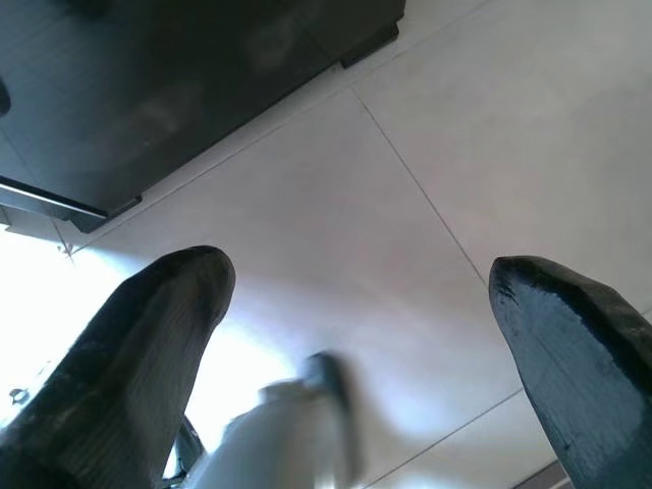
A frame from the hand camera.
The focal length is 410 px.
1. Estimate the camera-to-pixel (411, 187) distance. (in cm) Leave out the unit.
67.6
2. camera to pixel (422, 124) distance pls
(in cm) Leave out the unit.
68.8
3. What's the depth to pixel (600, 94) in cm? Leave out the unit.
82.2
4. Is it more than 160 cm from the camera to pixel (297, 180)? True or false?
false
